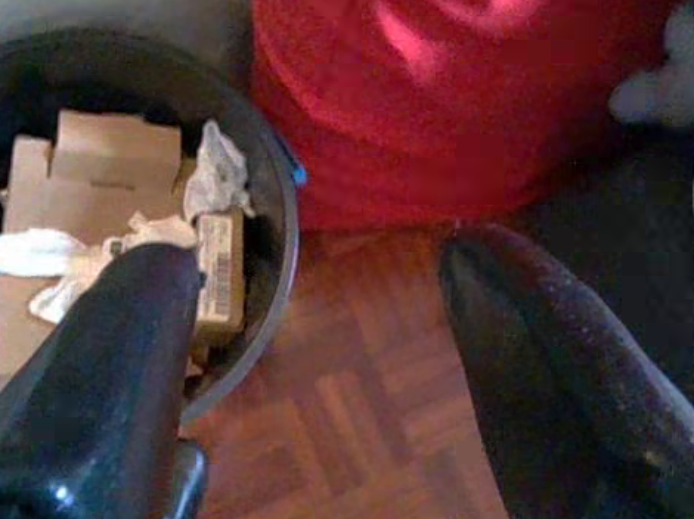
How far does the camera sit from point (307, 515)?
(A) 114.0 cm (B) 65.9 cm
B
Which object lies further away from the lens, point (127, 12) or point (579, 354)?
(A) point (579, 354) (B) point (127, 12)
B
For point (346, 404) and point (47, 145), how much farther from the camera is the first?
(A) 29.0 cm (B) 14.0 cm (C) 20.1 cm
C
